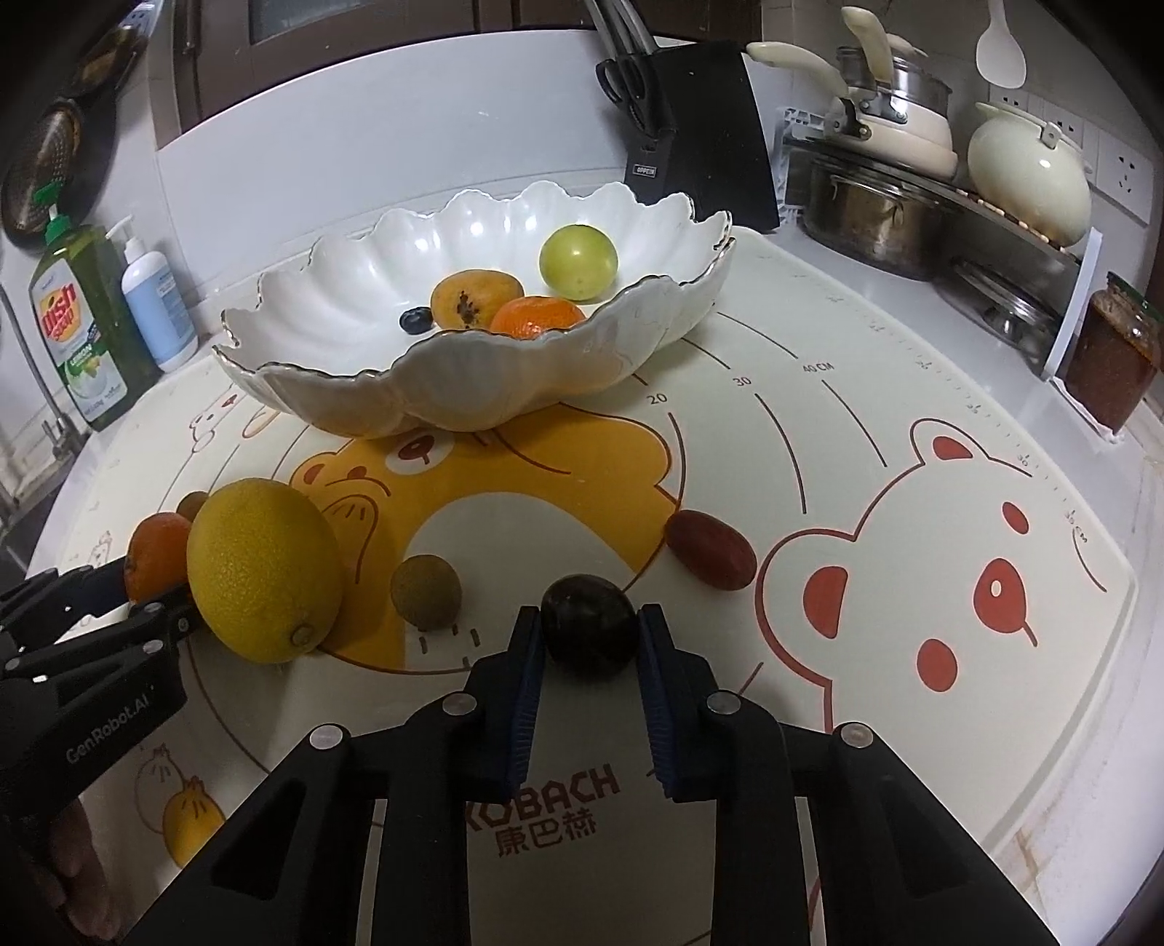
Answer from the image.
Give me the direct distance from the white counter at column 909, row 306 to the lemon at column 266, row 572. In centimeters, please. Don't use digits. forty-nine centimetres
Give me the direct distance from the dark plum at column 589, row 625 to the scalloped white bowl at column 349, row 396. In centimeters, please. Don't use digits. ten centimetres
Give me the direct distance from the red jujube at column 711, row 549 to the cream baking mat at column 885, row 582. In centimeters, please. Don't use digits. seven centimetres
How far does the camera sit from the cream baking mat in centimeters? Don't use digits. fourteen centimetres
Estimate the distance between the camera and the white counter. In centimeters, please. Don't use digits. thirty-one centimetres
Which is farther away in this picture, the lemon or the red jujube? the red jujube
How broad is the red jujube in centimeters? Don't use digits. two centimetres
